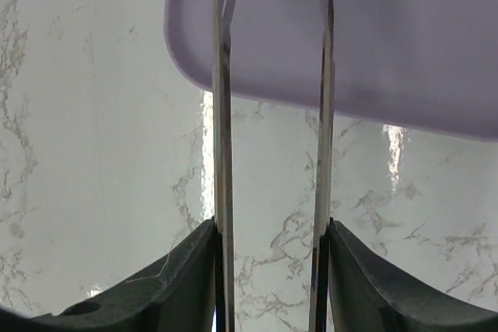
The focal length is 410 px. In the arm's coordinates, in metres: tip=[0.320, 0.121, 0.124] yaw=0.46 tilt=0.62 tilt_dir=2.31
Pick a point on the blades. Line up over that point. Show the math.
Blades: pixel (221, 78)
Where the gripper would land: (308, 159)
Error right in the image ~ -0.052 m
Error up in the image ~ 0.050 m
Image right, in the arm's axes = (cos(yaw), sin(yaw)) = (cos(0.46), sin(0.46)) = (0.896, 0.444)
Image up, in the arm's axes = (-sin(yaw), cos(yaw)) = (-0.444, 0.896)
Move = error right * image right + error up * image up = -0.052 * (0.896, 0.444) + 0.050 * (-0.444, 0.896) = (-0.069, 0.022) m
New position = tip + move = (0.320, 0.121) + (-0.069, 0.022) = (0.251, 0.143) m
Length of the move = sqrt((-0.069)**2 + 0.022**2) = 0.072 m
Lined up before moving (within 0.02 m)? 0.072 >= 0.02, so no
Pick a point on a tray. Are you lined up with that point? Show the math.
Tray: pixel (415, 37)
Where the gripper would land: (308, 159)
Error right in the image ~ 0.058 m
Error up in the image ~ 0.072 m
Image right, in the arm's axes = (cos(yaw), sin(yaw)) = (cos(0.46), sin(0.46)) = (0.896, 0.444)
Image up, in the arm's axes = (-sin(yaw), cos(yaw)) = (-0.444, 0.896)
Move = error right * image right + error up * image up = 0.058 * (0.896, 0.444) + 0.072 * (-0.444, 0.896) = (0.020, 0.090) m
New position = tip + move = (0.320, 0.121) + (0.020, 0.090) = (0.340, 0.211) m
Length of the move = sqrt(0.020**2 + 0.090**2) = 0.092 m
Lined up (within 0.02 m)? 0.092 >= 0.02, so no
